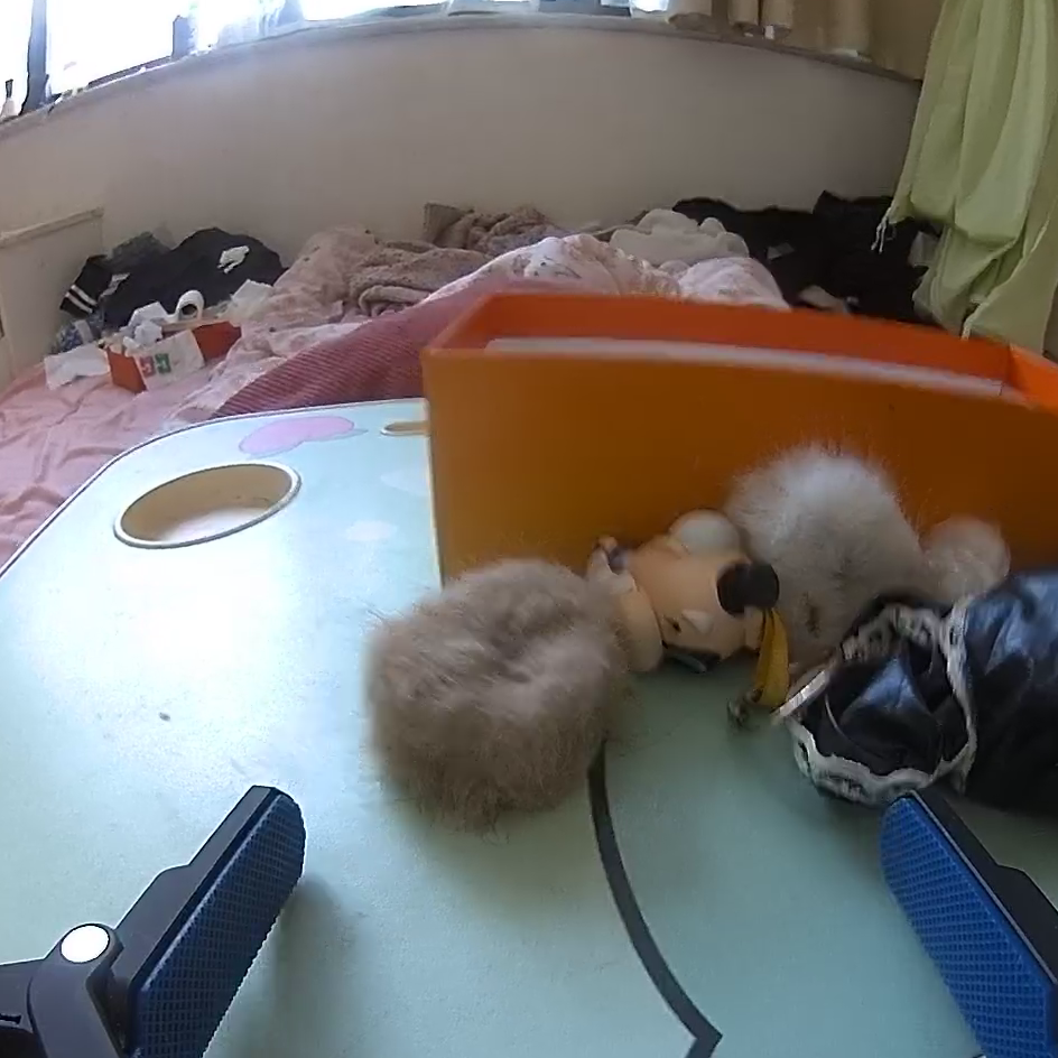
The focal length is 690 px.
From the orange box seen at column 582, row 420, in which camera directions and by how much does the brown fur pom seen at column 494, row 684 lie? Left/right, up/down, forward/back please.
1.5cm left, 6.0cm down, 4.3cm back
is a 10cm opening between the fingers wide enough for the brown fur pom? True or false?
true
